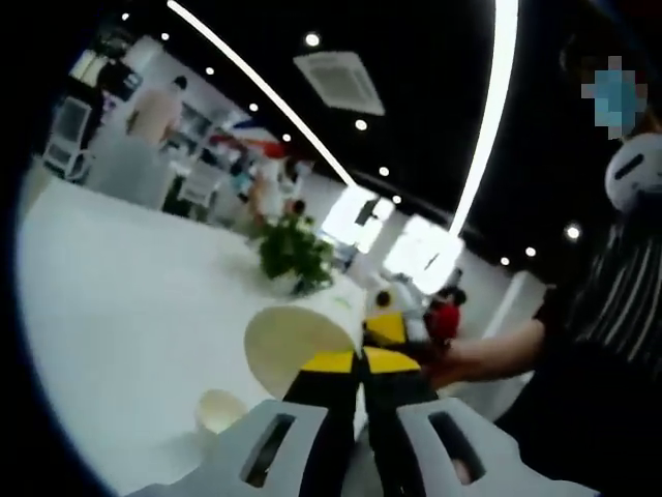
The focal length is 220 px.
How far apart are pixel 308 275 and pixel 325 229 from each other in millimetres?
5031

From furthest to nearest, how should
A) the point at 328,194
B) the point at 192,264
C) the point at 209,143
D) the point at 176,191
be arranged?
the point at 328,194 → the point at 209,143 → the point at 176,191 → the point at 192,264

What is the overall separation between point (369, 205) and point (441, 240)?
3.314 m

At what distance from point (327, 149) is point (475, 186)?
136.55 inches

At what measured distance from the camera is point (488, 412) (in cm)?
100.6

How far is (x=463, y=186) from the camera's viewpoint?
348.5 cm

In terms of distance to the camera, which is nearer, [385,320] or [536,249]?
[385,320]

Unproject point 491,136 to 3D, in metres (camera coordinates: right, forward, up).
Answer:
(1.260, 1.507, 1.081)

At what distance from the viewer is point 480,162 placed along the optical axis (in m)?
1.924

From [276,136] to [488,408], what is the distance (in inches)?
260.52

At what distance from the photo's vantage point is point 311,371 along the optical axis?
0.285 feet

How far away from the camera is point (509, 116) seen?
1561 mm

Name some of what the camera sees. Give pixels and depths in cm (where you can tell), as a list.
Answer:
- cream paper cup (292, 348): 10.1 cm
- potted green plant (295, 254): 80.9 cm
- forearm (507, 350)
- white table (124, 300)

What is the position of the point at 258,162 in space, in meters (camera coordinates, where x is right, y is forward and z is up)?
(-2.452, 4.903, 2.367)

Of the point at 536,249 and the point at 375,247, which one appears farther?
the point at 375,247

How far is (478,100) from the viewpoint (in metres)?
1.666

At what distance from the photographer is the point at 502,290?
4.322 metres

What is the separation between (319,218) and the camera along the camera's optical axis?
592.3 cm
